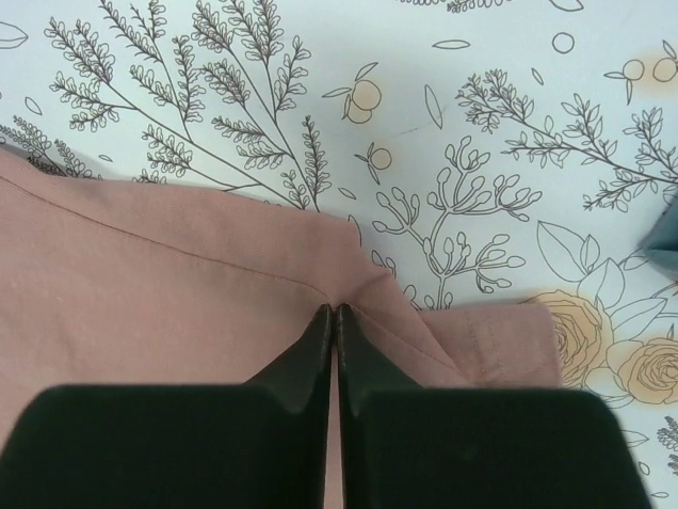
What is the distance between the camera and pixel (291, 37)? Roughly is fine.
Roughly 13 centimeters from the viewpoint.

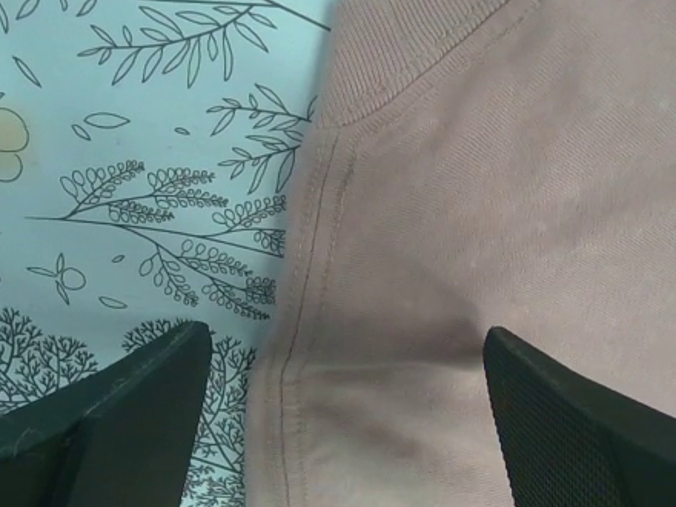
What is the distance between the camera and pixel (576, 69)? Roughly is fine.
Roughly 14 centimeters from the viewpoint.

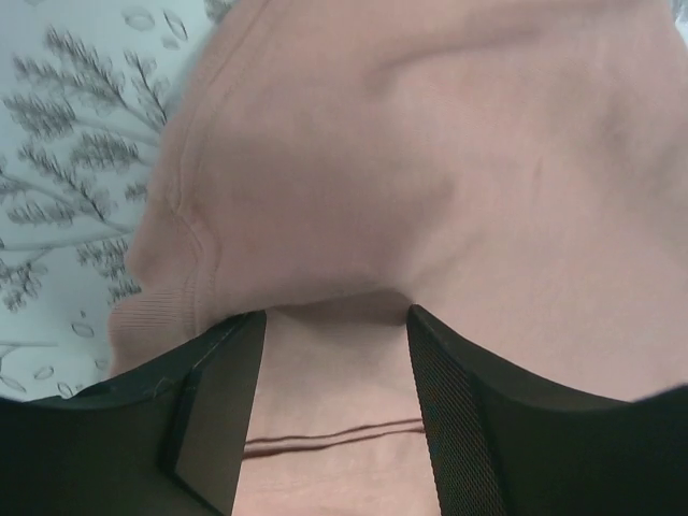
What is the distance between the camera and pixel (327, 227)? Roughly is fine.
Roughly 14 centimeters from the viewpoint.

